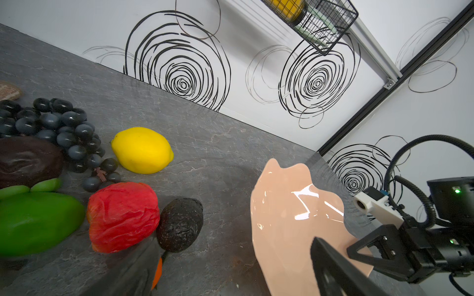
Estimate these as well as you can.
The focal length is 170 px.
Counting pixel columns from the left edge, does the crinkled red fruit at x=122, y=207 come before the middle column? Return JSON.
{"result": "yes"}
Answer true or false: the yellow lemon at x=140, y=147 is to the left of the green fruit at x=40, y=217. Return JSON.
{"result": "false"}
If y counts upward from the bottom of the image, does min(y of the green fruit at x=40, y=217, y of the yellow lemon at x=140, y=147) equal the y of the green fruit at x=40, y=217? Return JSON.
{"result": "yes"}
If this were one lens of a stereo pair, which would show the smaller disparity between left and right images: the yellow lemon at x=140, y=147 or the green fruit at x=40, y=217? Return JSON.
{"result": "the yellow lemon"}
Viewed upside down, would the green fruit at x=40, y=217 look lower in the photo than the yellow lemon at x=140, y=147? Return JSON.
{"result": "no"}
Suppose the planner mirrors the frame horizontally. Which side, right or left, holds the yellow lemon at x=140, y=147? Return JSON.
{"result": "right"}
